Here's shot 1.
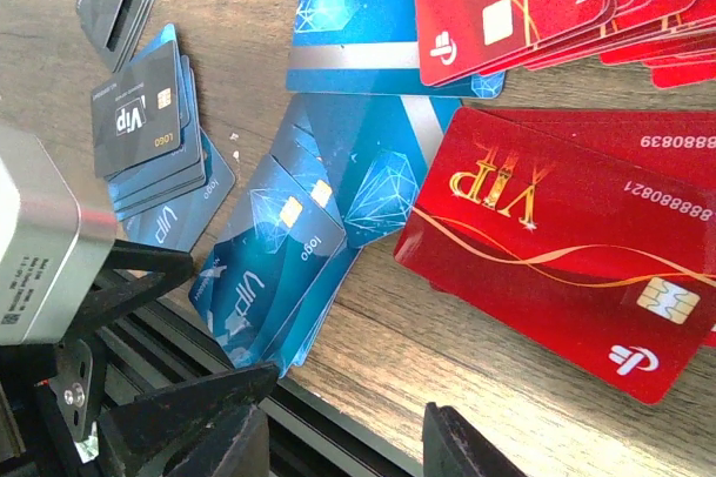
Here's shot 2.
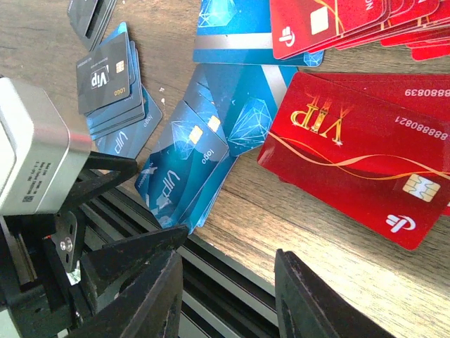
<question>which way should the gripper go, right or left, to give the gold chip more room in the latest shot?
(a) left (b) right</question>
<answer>(a) left</answer>
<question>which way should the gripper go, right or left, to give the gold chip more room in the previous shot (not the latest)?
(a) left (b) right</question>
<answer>(a) left</answer>
